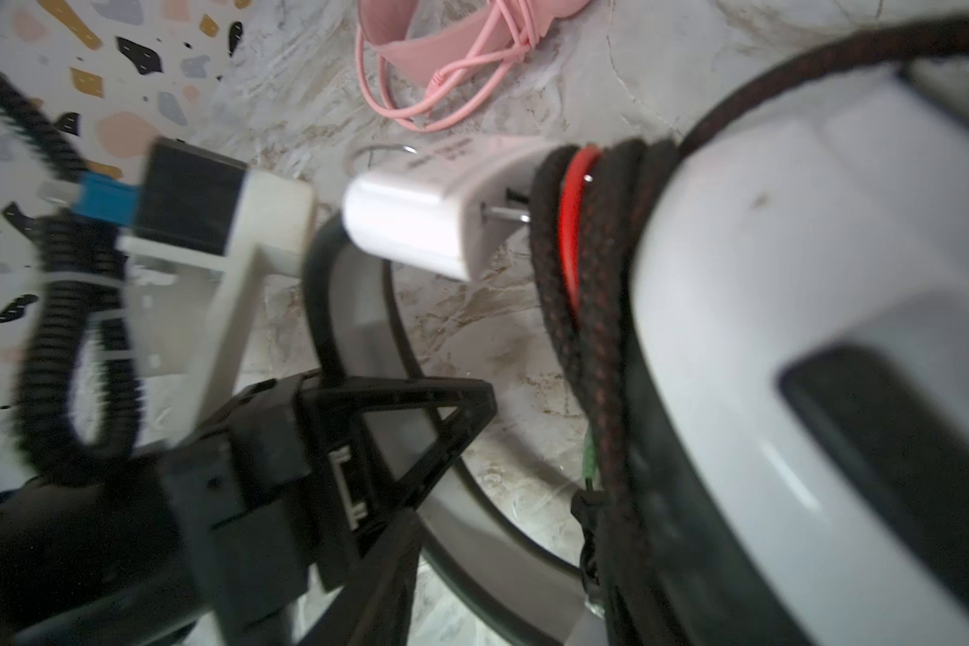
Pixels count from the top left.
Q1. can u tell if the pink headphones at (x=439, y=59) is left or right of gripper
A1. left

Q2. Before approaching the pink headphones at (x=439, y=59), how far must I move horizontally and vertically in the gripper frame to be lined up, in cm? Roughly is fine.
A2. 4 cm to the left, 12 cm up

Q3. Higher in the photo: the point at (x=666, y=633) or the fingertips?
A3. the fingertips

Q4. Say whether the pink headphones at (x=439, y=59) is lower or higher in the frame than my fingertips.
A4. higher

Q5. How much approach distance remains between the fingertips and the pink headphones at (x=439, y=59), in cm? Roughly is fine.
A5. 23 cm

